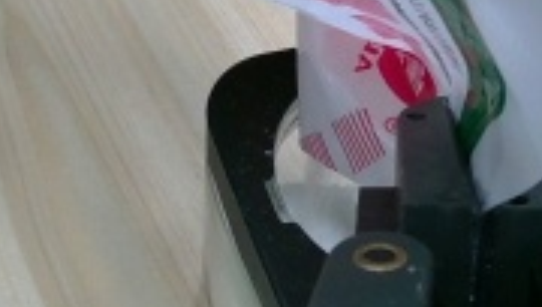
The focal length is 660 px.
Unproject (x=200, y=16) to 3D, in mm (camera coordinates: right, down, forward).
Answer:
(-27, -55, 270)

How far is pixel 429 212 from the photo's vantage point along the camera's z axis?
0.246 feet

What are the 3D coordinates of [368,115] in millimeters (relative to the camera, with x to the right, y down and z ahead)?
(17, -6, 112)

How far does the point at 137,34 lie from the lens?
26.0 cm

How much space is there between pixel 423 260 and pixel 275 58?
0.283 ft

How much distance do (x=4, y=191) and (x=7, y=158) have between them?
0.041 ft

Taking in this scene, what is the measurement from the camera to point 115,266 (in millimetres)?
206

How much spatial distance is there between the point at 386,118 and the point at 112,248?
0.123 meters

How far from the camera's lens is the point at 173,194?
22.1 cm

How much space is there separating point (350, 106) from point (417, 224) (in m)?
0.041

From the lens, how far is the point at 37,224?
212 millimetres

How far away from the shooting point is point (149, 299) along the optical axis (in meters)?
0.201

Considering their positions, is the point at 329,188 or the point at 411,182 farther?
the point at 329,188

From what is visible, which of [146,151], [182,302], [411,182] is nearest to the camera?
[411,182]

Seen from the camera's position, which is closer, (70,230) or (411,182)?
(411,182)

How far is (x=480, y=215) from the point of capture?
0.077m

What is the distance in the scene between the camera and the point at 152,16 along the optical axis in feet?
0.876

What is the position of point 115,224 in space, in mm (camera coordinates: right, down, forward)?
(-46, 21, 214)

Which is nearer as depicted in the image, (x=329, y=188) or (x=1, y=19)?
(x=329, y=188)

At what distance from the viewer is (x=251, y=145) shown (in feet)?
0.440

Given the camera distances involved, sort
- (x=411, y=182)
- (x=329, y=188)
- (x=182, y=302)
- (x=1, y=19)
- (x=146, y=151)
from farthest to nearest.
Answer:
(x=1, y=19) > (x=146, y=151) > (x=182, y=302) > (x=329, y=188) > (x=411, y=182)

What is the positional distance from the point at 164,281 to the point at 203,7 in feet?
0.390

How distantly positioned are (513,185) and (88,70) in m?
0.198
